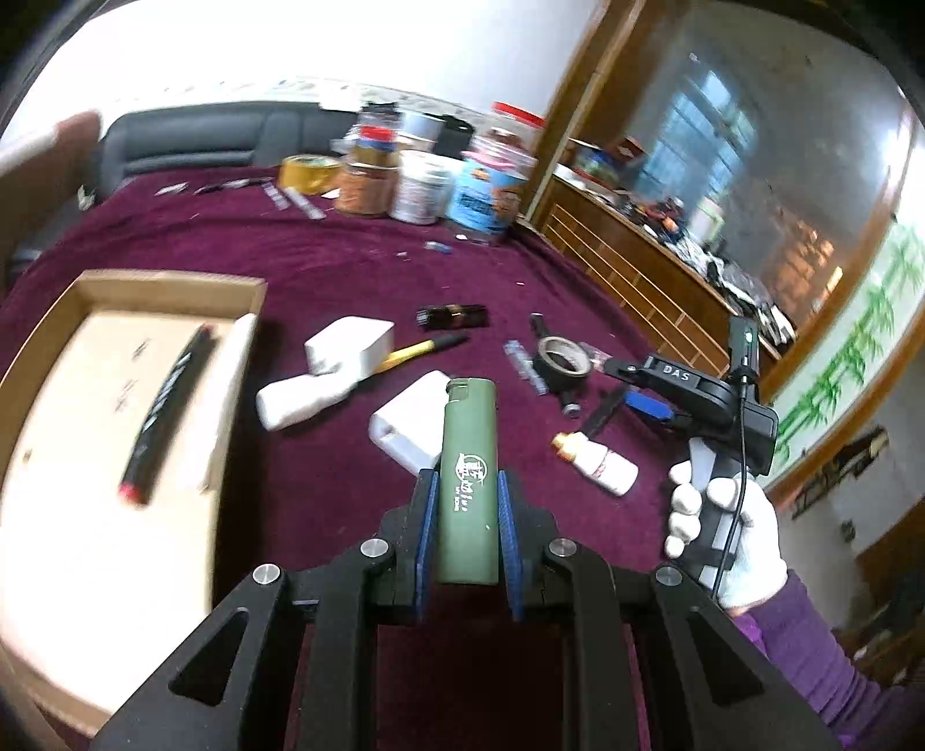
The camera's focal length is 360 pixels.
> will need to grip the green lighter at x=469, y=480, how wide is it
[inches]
Approx. 0.7 inches
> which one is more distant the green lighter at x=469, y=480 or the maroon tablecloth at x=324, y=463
The maroon tablecloth
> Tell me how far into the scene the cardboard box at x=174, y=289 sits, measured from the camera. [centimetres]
Approx. 19.6 centimetres
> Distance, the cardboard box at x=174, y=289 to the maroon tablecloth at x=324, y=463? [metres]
Approx. 0.184 metres
